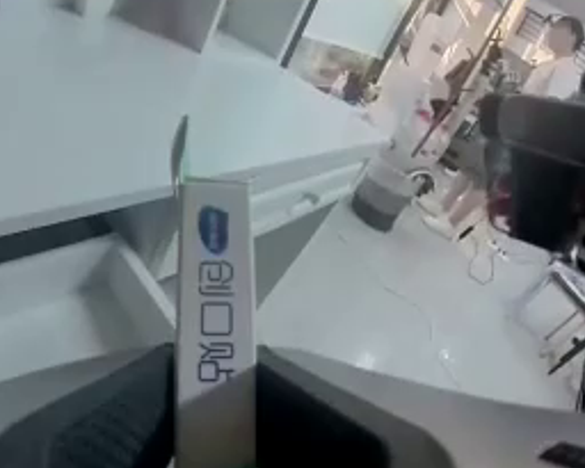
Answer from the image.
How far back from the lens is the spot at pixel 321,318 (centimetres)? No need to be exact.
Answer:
About 137 centimetres
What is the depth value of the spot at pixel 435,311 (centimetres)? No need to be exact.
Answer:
About 183 centimetres
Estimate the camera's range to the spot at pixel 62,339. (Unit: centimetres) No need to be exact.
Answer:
About 33 centimetres
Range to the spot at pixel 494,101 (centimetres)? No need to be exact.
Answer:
About 16 centimetres
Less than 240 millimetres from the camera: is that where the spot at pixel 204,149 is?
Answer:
No
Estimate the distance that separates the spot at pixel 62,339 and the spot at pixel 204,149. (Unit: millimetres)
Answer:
About 269 millimetres
